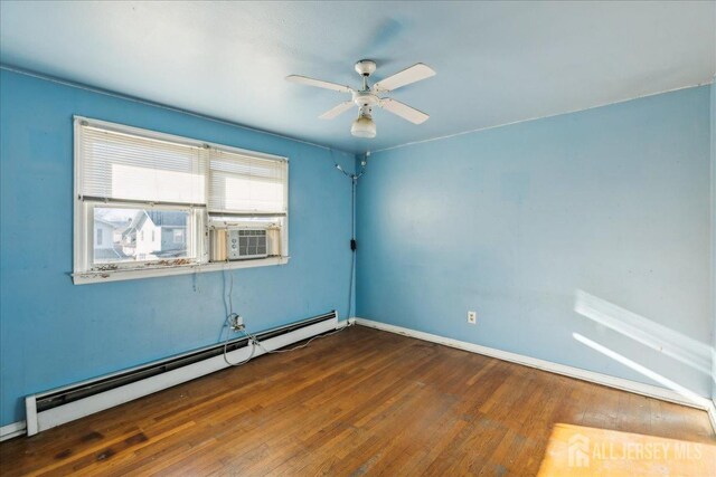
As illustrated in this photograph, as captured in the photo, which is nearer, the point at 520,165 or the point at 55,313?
the point at 55,313

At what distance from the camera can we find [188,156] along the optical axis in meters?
2.85

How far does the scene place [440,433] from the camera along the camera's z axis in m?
2.10

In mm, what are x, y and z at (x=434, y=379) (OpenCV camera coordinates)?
(684, 1258, 2855)

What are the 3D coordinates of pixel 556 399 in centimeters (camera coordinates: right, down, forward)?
(155, 126, 250)

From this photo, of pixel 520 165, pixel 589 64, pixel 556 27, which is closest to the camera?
pixel 556 27

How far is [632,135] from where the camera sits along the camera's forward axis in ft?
8.49

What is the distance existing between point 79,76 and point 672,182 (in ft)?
14.3

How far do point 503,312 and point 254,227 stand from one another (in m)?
2.70

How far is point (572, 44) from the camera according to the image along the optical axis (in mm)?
1818

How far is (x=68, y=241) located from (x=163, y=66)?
1390 millimetres

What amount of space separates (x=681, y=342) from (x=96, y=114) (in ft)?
15.4

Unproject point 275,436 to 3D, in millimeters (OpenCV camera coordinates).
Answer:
(-533, 1282, 2072)

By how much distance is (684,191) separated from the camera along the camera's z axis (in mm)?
2416

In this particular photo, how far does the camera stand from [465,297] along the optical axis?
354 cm

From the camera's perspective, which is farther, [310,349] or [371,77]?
[310,349]

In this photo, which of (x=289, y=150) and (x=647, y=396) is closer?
(x=647, y=396)

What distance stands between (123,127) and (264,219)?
4.73ft

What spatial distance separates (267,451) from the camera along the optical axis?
1928 mm

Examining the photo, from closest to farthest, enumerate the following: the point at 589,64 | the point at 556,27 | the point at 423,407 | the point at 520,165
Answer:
the point at 556,27 < the point at 589,64 < the point at 423,407 < the point at 520,165

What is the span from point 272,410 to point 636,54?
11.0 feet

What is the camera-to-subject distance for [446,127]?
333 cm

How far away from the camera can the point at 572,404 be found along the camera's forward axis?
2.42 m
